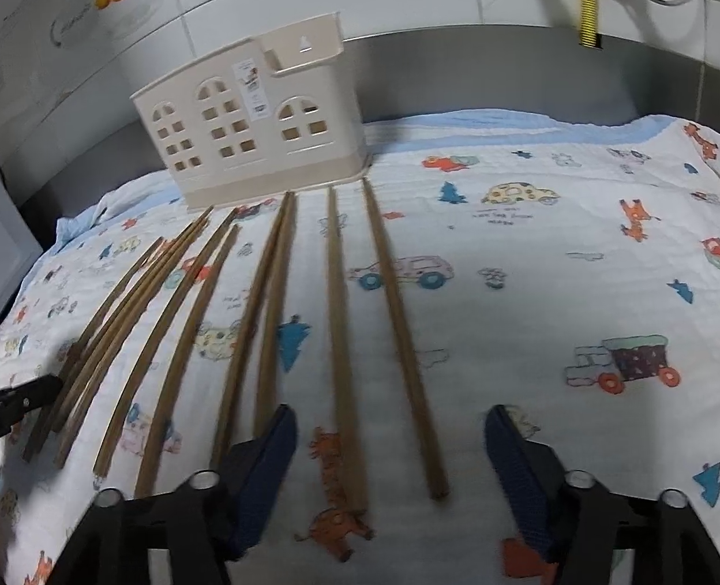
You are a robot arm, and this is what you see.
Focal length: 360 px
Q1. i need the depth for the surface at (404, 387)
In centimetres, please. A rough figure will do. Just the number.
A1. 14

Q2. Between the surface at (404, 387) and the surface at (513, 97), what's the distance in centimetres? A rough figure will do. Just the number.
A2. 35

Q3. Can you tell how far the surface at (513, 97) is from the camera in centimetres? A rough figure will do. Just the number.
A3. 32

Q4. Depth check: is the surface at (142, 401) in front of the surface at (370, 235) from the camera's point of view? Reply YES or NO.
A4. YES

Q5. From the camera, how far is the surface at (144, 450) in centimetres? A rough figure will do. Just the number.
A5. 14

